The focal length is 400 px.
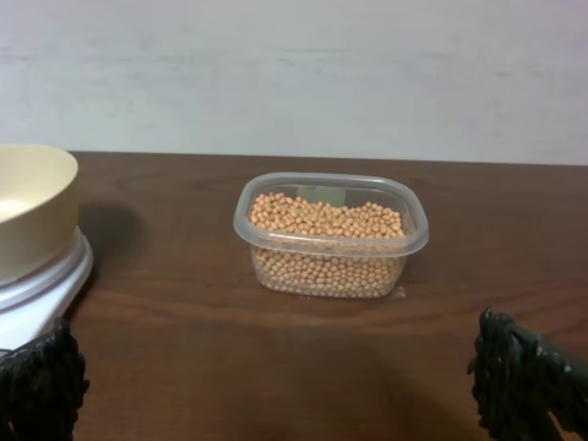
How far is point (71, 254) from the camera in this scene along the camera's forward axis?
0.33 m

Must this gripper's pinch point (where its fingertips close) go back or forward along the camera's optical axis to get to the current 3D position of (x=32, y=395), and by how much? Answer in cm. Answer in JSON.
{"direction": "back", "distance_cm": 1.9}

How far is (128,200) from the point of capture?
484mm

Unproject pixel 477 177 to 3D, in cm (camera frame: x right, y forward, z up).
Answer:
(25.4, 56.8, 6.1)

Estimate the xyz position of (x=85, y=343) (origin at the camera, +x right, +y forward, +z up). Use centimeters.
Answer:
(-16.1, 29.5, -9.5)

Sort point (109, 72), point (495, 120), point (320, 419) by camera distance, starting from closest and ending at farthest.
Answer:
point (320, 419) → point (109, 72) → point (495, 120)

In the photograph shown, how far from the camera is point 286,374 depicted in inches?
11.09

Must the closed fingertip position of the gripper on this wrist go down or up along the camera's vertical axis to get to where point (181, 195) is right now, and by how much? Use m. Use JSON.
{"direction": "up", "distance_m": 0.066}

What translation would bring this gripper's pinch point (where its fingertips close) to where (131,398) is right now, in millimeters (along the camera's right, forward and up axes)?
(-103, 164, -85)

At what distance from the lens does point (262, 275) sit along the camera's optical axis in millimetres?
346

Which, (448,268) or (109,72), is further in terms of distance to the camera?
(109,72)

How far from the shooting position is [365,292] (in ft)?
1.12

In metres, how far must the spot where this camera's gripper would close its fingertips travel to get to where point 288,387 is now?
0.20

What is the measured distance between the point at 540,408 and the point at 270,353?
0.24 metres

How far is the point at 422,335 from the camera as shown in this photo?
0.32 metres

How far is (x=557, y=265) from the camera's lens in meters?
0.40

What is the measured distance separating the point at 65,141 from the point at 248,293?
44.6cm

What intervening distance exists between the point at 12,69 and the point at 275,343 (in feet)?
1.81

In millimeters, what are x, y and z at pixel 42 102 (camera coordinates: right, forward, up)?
(-376, 567, 177)

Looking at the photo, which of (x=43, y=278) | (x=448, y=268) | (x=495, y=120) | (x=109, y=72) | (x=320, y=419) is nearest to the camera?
(x=320, y=419)

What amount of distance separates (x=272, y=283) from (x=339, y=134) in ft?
1.06

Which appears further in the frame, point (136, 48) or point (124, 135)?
point (124, 135)

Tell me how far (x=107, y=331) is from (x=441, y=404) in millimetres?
251

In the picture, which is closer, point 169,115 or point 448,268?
point 448,268

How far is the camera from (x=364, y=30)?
1.723ft

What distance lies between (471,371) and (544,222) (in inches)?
10.37

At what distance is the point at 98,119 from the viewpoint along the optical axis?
581 mm
